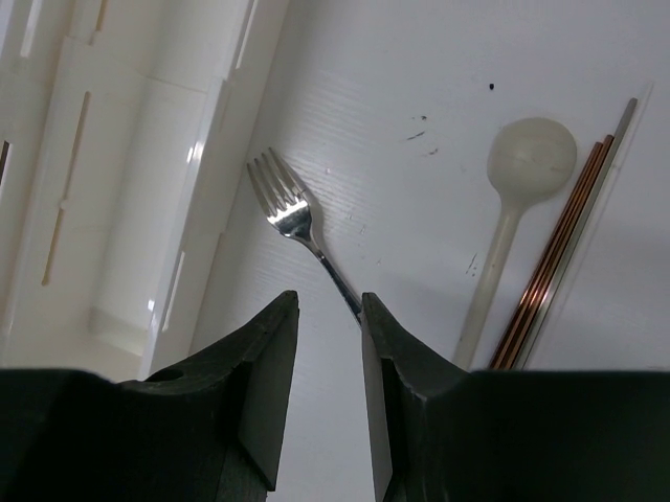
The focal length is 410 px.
Tell me how far into the scene the white spoon at <523, 167> sits, measured from the camera.

Approximately 22.4 cm

What's the z-distance of point <633, 337> from the camera?

Approximately 23.9 cm

Checking: how far is the silver fork at <285, 204> from my camera right now?

Approximately 26.0 cm

